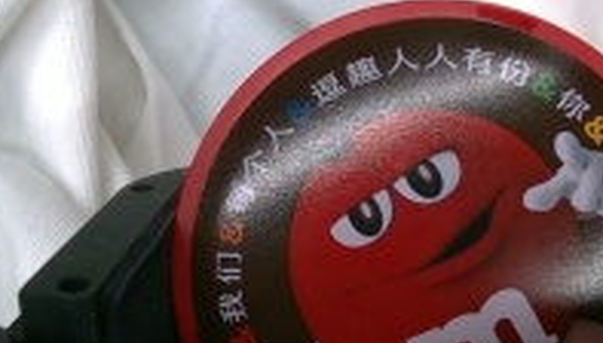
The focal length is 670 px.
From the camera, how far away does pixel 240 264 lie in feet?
0.269

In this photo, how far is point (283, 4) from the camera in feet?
0.621

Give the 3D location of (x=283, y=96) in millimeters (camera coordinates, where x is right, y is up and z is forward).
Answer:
(-2, 9, 83)

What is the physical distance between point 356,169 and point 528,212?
21 millimetres

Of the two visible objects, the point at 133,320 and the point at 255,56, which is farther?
the point at 255,56

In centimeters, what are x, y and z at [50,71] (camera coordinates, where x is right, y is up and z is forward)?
(-5.5, 2.2, 15.8)

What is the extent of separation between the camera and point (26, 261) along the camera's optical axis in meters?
0.144

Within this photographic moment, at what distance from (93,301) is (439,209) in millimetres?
39

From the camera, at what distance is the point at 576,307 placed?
3.01 inches

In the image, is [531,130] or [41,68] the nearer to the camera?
[531,130]

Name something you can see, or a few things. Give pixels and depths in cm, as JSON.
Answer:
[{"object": "round red candy tub", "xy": [439, 261], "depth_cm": 7.8}]

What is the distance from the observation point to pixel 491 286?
3.05 inches

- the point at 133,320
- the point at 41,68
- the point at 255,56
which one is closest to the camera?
the point at 133,320

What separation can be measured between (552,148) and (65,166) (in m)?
0.114

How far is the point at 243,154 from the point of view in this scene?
8.3cm

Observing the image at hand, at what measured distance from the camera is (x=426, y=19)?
3.19 inches

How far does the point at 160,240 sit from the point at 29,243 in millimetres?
73

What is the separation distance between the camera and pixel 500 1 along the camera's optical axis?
0.184 meters
